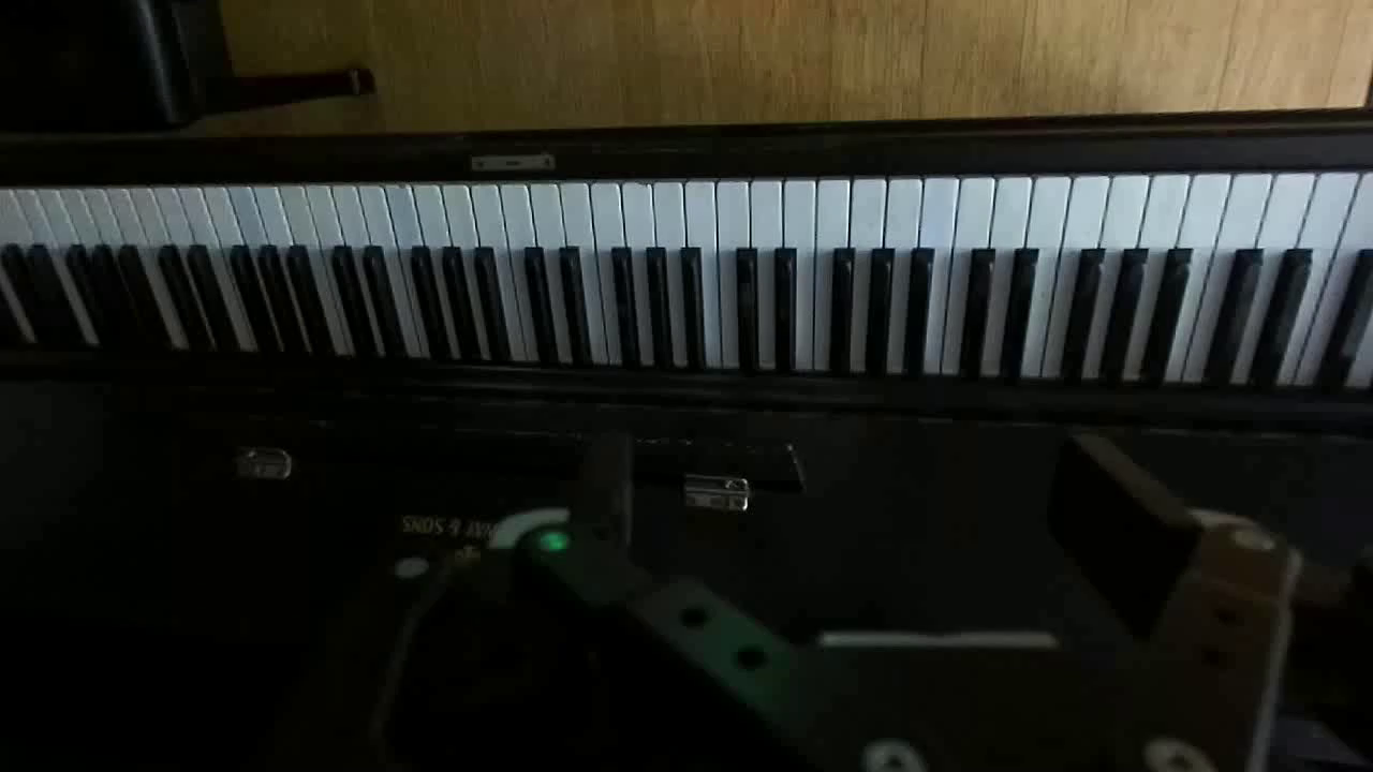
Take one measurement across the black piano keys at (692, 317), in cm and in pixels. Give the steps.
True span: about 9.8 cm
Endpoints: (690, 248), (695, 370)
Apparent span = sqrt((695 - 690)^2 + (370 - 248)^2) = 122 px
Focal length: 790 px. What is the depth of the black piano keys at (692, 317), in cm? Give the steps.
Distance from the camera = focal length * true span / apparent span = 790 * 9.8 / 122 = 63.5 cm
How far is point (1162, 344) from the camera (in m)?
0.545
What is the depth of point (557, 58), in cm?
130.7
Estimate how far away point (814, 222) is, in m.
0.556
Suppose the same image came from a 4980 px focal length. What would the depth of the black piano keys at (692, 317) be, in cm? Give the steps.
Distance from the camera = focal length * true span / apparent span = 4980 * 9.8 / 122 = 400.0 cm
